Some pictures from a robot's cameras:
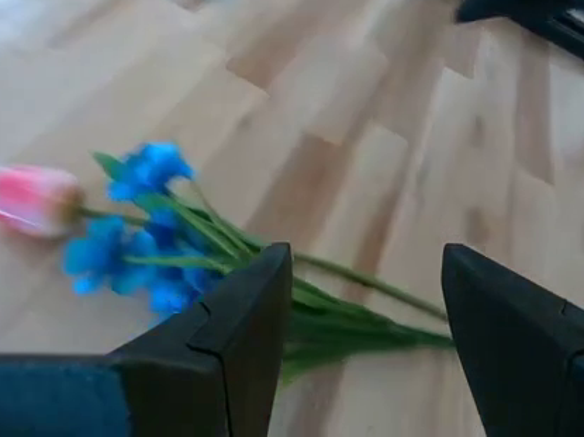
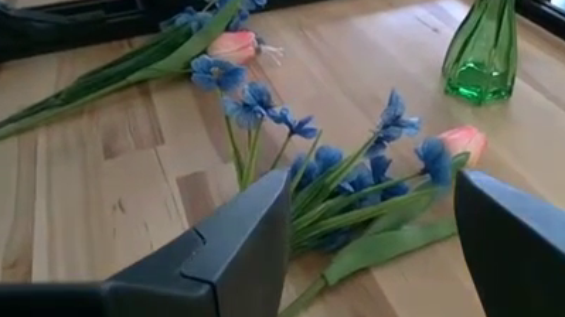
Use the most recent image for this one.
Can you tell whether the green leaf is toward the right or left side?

right

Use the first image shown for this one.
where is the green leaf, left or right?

left

